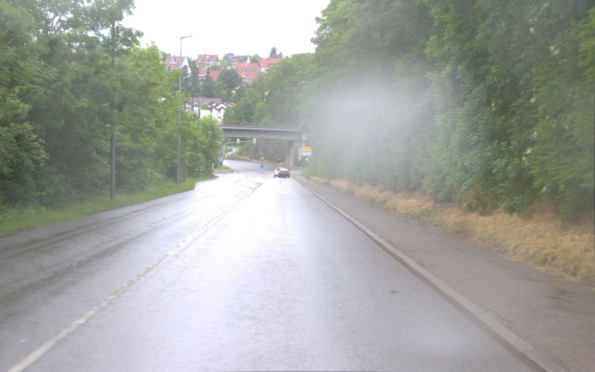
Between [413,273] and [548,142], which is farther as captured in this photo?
[548,142]

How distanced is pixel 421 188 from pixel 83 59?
14196 millimetres

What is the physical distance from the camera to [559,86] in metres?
19.2

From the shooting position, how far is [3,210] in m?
28.9

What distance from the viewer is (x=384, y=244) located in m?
20.7

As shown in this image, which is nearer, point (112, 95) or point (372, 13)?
point (112, 95)

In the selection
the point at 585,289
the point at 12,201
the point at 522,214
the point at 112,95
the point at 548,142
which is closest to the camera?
the point at 585,289

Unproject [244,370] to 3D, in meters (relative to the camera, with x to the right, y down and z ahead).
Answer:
(-0.39, 1.41, 8.03)

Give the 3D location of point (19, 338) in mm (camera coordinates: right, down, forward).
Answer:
(-2474, 1396, 9529)

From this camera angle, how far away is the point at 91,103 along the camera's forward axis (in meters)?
32.8

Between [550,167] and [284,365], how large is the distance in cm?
1192

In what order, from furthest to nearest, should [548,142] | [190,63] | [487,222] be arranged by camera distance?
[190,63]
[487,222]
[548,142]

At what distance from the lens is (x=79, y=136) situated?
4041 centimetres

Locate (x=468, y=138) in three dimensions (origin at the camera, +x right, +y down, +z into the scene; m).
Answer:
(4.74, -1.20, 29.15)

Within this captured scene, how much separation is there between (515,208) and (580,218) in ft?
14.7

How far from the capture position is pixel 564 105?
1932 cm

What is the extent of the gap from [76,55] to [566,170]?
21.6m

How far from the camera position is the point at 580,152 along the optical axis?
1875 centimetres

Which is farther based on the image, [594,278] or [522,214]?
[522,214]

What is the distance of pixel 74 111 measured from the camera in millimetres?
34547

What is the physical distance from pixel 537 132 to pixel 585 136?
16.7ft

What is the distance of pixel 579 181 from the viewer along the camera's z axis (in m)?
17.8

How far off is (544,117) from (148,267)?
365 inches
